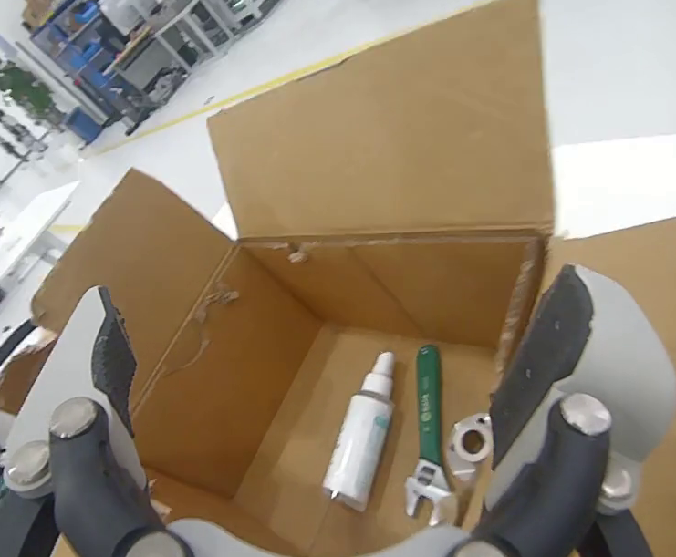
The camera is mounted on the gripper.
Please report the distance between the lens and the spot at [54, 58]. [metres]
4.839 m
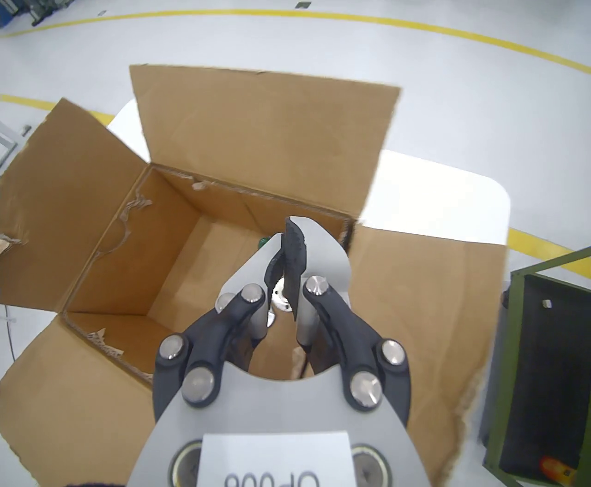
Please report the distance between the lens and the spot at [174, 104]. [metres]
0.248 m
